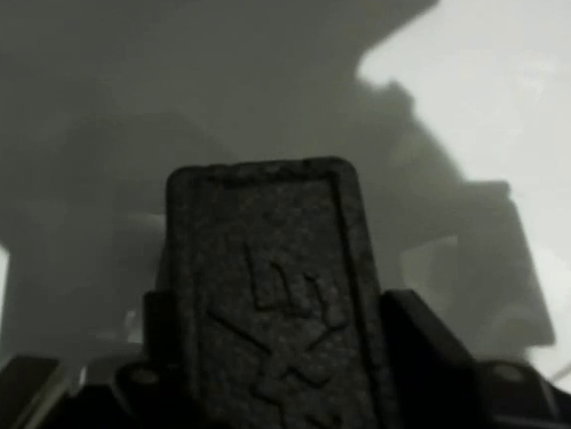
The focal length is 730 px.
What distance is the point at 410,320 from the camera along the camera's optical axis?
0.154 m

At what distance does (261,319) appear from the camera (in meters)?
0.158

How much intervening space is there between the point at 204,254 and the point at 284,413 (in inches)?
1.57

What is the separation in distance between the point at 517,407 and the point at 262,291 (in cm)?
6.0

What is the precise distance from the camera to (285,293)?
162 mm

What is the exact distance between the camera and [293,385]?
0.495 feet

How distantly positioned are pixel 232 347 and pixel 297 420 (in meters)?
0.020

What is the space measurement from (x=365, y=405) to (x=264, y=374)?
0.069 feet

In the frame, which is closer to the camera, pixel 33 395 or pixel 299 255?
pixel 33 395

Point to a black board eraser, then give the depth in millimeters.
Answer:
[268,224], 170 millimeters

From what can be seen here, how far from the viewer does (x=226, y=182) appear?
0.572ft

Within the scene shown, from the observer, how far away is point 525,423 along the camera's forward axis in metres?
0.111

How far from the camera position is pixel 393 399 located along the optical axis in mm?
152

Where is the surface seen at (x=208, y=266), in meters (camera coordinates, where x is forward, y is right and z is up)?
(0.163, -0.017, -0.012)

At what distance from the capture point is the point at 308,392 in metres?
0.150

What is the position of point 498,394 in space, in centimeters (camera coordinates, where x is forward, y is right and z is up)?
(12.4, 3.4, -2.9)

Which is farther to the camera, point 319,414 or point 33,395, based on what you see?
point 319,414
